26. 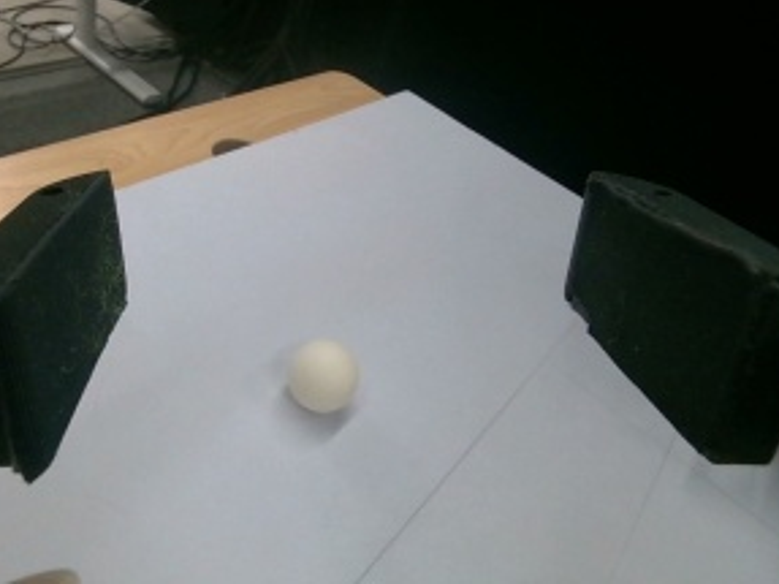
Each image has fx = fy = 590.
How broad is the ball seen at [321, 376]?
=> 0.039 meters
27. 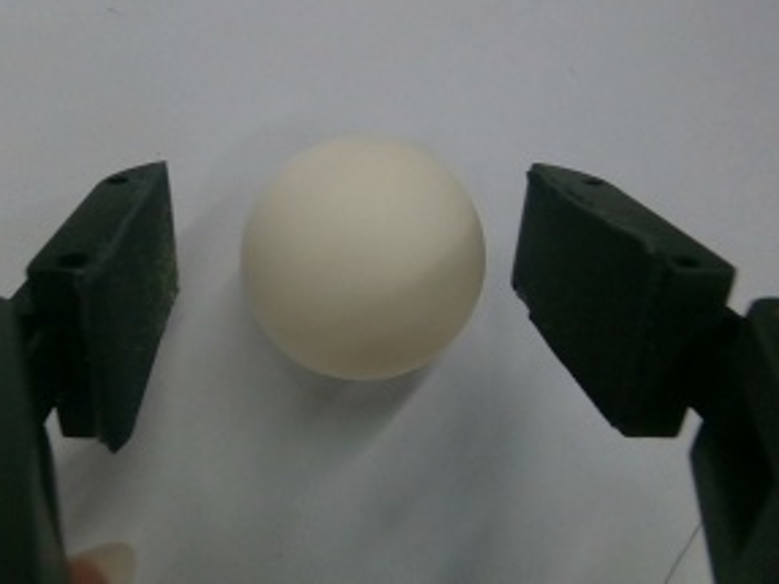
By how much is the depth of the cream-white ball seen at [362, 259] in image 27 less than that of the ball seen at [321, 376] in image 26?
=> 0.233 meters
